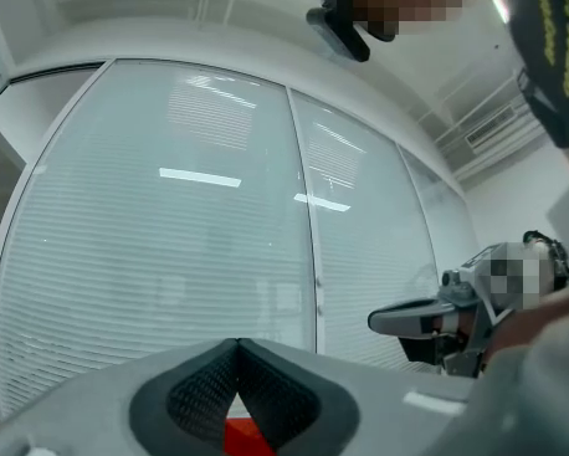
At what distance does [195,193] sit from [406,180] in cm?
144.6

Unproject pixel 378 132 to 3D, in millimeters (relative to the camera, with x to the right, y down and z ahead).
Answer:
(757, -752, 1401)

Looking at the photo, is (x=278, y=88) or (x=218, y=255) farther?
(x=278, y=88)

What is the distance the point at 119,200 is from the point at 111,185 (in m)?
0.068

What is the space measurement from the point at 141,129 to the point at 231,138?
1.175ft

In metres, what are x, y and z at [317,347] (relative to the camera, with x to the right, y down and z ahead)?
(0.124, 0.387, 0.552)

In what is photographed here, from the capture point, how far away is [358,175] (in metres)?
1.011

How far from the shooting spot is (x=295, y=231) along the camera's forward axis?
0.680 m

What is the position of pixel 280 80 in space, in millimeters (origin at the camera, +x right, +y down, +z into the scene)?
(15, -933, 1046)

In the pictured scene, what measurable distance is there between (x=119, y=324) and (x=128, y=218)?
30.7 cm

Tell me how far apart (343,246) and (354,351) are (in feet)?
1.342

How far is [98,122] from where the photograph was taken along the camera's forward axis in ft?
1.511

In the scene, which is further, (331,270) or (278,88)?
(278,88)

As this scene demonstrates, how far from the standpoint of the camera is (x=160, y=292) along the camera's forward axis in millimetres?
401

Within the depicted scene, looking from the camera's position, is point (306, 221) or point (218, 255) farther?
point (306, 221)

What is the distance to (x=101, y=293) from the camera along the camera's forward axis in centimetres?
31.7

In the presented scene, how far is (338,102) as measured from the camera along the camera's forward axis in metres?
1.255

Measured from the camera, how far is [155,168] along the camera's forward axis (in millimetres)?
515

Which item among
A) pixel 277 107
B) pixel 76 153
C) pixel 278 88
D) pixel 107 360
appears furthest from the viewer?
pixel 278 88

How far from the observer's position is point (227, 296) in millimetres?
488

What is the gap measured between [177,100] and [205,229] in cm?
63.9

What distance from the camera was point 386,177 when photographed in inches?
46.37

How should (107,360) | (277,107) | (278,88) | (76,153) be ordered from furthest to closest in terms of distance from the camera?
1. (278,88)
2. (277,107)
3. (76,153)
4. (107,360)
